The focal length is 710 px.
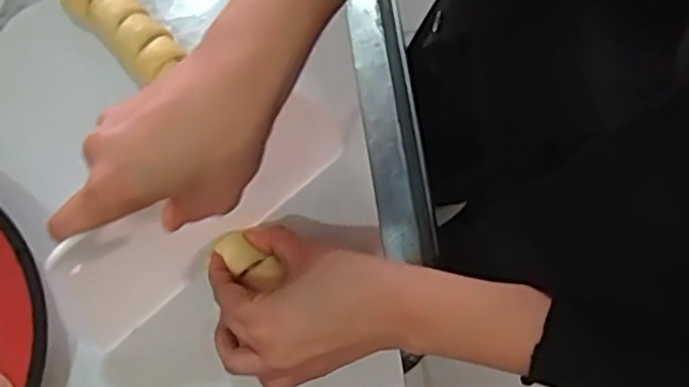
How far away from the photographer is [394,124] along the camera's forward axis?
0.68 metres

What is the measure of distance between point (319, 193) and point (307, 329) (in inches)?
4.24

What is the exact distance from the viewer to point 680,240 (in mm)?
295

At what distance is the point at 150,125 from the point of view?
0.30 meters

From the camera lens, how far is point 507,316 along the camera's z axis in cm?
37.0

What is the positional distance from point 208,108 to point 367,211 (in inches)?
6.91

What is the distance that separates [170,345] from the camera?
42.7 cm

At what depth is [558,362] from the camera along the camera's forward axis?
368mm

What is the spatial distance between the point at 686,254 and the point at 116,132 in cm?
24.4

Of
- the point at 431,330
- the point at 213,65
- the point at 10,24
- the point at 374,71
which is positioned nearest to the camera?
the point at 213,65

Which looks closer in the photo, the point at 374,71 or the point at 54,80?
the point at 54,80

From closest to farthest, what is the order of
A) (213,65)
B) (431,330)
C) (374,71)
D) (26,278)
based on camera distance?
(213,65), (431,330), (26,278), (374,71)

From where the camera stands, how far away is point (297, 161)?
450 millimetres

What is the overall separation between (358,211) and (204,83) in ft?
0.59

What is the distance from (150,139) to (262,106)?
50mm

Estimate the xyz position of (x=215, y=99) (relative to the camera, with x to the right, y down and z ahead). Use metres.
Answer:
(-0.055, -0.040, 0.297)

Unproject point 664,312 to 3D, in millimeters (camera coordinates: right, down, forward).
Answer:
(139, 52, 315)

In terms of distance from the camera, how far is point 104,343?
421mm

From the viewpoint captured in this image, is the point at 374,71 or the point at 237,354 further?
the point at 374,71

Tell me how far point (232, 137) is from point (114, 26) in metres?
0.19

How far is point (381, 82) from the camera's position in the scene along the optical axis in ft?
2.28

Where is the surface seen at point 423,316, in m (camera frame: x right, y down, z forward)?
(0.041, 0.065, 0.371)

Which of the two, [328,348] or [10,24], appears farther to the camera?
[10,24]
